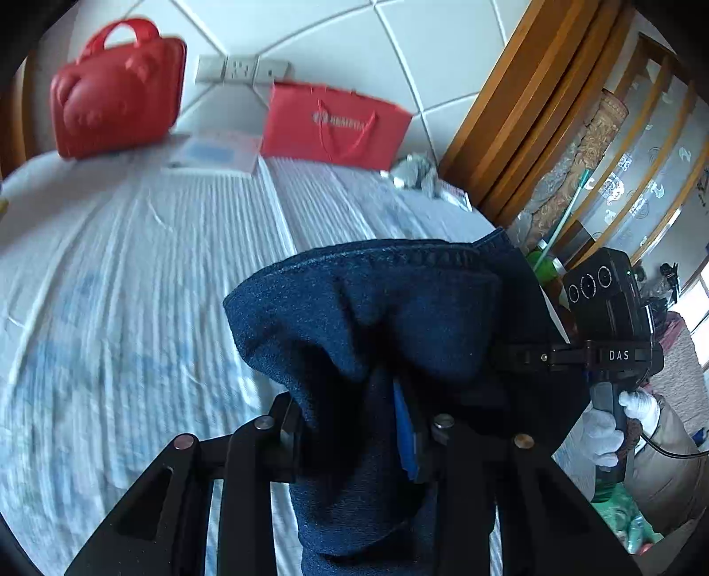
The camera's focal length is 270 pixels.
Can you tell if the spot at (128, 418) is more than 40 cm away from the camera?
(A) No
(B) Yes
(A)
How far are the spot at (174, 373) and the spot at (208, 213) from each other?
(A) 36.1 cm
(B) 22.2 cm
(B)
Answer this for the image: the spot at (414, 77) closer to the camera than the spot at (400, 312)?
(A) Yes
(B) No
(B)
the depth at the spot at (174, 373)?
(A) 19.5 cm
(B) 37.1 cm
(A)
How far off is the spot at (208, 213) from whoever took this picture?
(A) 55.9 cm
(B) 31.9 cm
(B)
